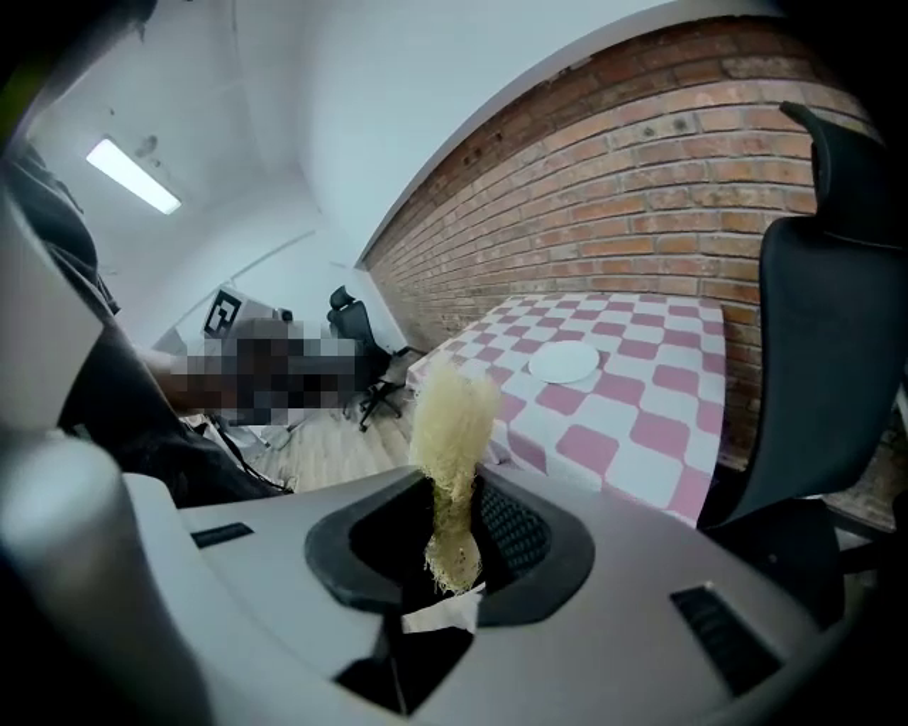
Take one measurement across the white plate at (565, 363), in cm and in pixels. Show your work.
Real span ≈ 15.5 cm
Edge pixels: (528, 362), (598, 362)
Span in the image = 598 − 528 = 70 px
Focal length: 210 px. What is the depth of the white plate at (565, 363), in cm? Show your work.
Distance from the camera = focal length × real span ÷ span in the image = 210 × 15.5 ÷ 70 = 46.5 cm
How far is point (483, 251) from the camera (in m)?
0.965
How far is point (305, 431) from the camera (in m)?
2.436
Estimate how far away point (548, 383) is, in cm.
41.7
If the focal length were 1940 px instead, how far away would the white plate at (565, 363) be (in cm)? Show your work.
Distance from the camera = focal length × real span ÷ span in the image = 1940 × 15.5 ÷ 70 = 429.6 cm
